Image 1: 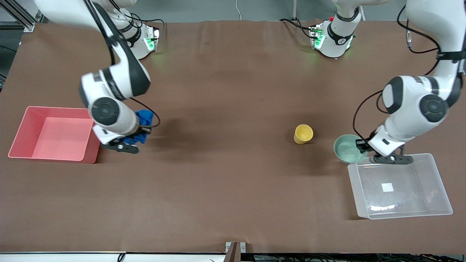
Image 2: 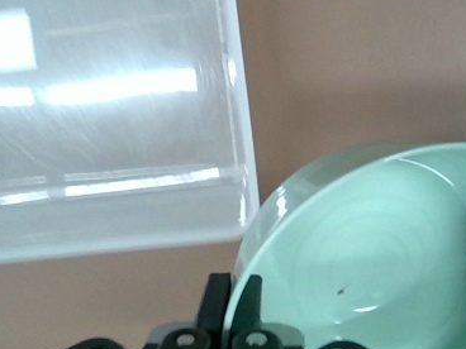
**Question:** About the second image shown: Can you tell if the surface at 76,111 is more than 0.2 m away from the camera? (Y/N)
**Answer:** Y

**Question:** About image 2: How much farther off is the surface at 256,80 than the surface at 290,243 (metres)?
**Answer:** about 0.125 m

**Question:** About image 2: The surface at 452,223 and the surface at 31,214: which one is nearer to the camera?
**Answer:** the surface at 452,223

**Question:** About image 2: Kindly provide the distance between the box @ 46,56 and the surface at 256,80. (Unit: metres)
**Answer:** about 0.139 m

